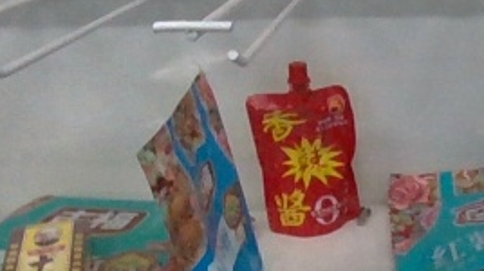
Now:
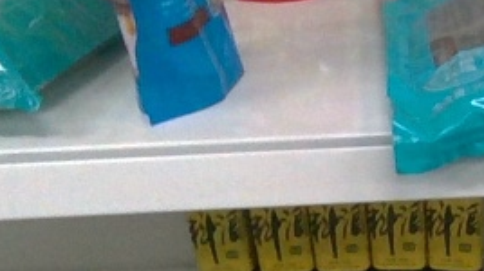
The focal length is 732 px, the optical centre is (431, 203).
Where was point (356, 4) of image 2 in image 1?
[373, 241]
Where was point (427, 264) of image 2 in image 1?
out of view
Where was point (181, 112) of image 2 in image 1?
out of view
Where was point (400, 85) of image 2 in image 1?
out of view
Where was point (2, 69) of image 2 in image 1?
out of view
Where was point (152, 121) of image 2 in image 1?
out of view
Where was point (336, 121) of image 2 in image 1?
out of view
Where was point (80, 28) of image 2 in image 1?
out of view
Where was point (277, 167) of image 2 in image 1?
out of view
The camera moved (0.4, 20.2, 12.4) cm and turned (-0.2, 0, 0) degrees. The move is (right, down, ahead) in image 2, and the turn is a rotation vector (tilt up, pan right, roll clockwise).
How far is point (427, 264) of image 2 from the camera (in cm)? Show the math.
Same point in image 1: out of view, so can't triangulate
Estimated depth ≈ 77.8 cm
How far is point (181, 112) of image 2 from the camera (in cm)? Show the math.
Same point in image 1: out of view, so can't triangulate
Estimated depth ≈ 39.9 cm
